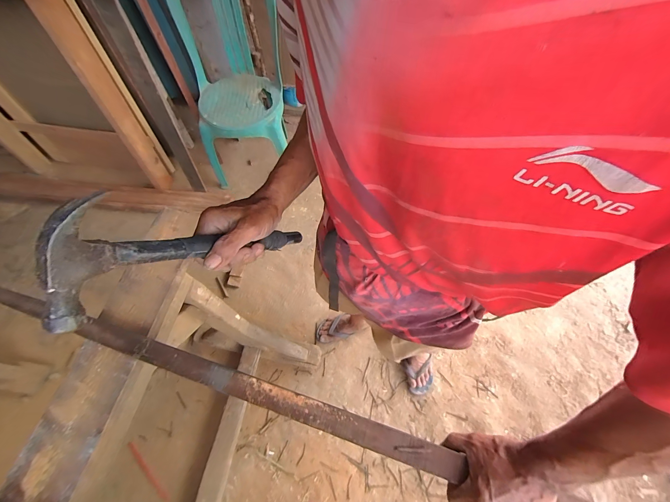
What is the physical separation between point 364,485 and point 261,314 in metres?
0.760

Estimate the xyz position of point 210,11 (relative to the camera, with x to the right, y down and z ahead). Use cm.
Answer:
(-58.1, -111.5, 132.4)

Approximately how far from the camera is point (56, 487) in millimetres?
416

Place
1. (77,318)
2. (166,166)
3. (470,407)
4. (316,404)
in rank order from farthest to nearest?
(166,166)
(470,407)
(316,404)
(77,318)

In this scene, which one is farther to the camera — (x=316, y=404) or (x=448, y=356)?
(x=448, y=356)

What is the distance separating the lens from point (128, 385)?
487 millimetres

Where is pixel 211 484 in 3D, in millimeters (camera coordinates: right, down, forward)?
(-419, 795, 967)

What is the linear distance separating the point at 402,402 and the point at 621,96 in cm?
121.8

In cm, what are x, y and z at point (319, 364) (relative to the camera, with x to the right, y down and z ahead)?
(-6.3, 47.1, 118.3)

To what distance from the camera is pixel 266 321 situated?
4.248 feet

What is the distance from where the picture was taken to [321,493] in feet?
3.273

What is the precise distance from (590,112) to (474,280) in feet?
0.484

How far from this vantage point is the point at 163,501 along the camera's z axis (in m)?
1.081

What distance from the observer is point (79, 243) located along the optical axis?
21.5 centimetres

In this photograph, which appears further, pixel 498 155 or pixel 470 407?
pixel 470 407

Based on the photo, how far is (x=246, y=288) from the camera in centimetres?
134.4

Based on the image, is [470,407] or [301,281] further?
[301,281]

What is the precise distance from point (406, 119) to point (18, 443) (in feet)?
6.296

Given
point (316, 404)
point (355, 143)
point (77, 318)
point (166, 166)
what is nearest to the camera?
point (355, 143)

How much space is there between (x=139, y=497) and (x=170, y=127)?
1447 mm

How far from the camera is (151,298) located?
1.820 feet

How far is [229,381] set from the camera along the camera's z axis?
1.471ft
